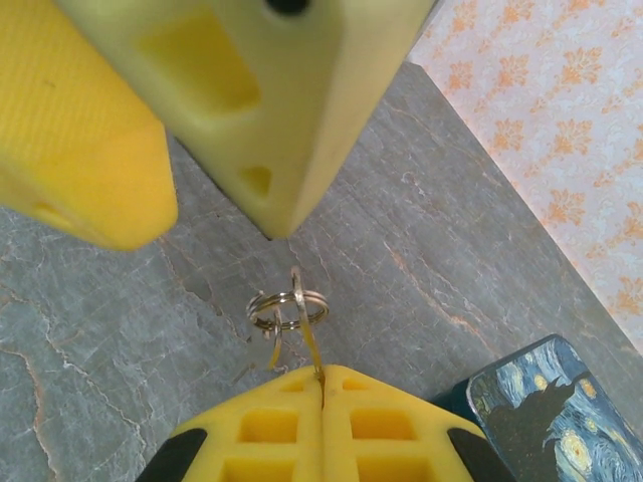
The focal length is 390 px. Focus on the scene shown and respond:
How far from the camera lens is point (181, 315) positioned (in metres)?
0.247

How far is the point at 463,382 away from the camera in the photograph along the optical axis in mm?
230

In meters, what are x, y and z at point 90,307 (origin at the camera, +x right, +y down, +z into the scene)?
(-0.136, 0.041, 0.225)

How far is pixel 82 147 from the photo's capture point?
0.053 metres

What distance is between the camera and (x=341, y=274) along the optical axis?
1.079 feet

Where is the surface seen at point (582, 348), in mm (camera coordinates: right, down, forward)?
(282, 122, 428)

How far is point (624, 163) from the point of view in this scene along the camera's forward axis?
1.598ft

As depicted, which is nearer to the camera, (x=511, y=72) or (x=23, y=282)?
(x=23, y=282)

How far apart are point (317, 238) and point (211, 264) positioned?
9.9 cm

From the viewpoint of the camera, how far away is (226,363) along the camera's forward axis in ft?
0.797

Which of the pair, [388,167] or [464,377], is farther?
[388,167]

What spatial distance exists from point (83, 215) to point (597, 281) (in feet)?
2.003

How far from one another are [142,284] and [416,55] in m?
0.687

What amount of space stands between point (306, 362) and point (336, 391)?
0.658ft

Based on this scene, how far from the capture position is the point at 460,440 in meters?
0.060

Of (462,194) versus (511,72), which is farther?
(511,72)

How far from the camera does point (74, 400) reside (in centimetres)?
19.7

